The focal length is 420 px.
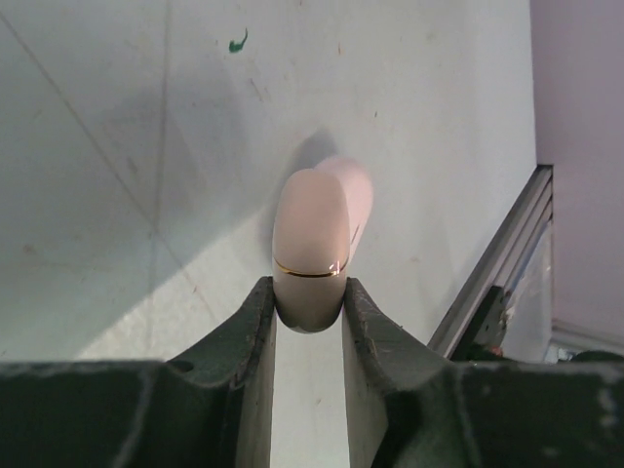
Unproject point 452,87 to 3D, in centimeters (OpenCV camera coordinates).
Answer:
(10.3, -10.7, 30.3)

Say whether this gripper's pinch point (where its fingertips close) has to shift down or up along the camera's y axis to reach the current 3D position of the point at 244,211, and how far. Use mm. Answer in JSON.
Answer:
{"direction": "up", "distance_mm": 28}

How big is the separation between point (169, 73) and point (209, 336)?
0.312 feet

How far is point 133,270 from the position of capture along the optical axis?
14.3 centimetres

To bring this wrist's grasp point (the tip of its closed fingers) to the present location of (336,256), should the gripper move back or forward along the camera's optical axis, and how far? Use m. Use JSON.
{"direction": "back", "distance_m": 0.033}

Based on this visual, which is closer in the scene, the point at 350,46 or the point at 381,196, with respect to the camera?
the point at 350,46

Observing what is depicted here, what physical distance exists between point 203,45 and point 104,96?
0.137ft

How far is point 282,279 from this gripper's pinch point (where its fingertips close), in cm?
3.3

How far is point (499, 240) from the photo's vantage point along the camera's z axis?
0.44 m

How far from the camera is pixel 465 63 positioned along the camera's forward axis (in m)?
0.31

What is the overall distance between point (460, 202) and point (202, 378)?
12.35 inches

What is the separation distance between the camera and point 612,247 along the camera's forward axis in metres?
0.55

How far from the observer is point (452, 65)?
11.76 inches

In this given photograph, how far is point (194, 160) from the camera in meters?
0.15

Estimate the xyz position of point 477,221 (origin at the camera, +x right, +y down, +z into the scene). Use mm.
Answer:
(150, -11, 376)

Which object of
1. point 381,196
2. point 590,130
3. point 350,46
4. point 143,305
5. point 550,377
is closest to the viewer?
point 550,377

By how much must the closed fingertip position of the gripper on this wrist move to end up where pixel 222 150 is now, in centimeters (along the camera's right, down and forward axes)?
(-3.5, -5.0, 1.4)

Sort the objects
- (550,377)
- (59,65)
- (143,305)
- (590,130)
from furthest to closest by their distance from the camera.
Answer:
(590,130), (143,305), (59,65), (550,377)

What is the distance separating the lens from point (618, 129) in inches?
18.19

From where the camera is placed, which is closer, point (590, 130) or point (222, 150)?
point (222, 150)

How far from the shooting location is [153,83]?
14.0 centimetres

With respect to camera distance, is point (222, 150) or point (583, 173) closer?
point (222, 150)

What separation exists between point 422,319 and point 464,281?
0.08 m

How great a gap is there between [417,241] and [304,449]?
0.15 m

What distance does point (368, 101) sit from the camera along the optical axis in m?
0.23

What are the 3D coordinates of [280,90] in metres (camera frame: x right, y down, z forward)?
(-0.014, -0.062, 0.181)

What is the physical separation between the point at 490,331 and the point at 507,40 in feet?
0.89
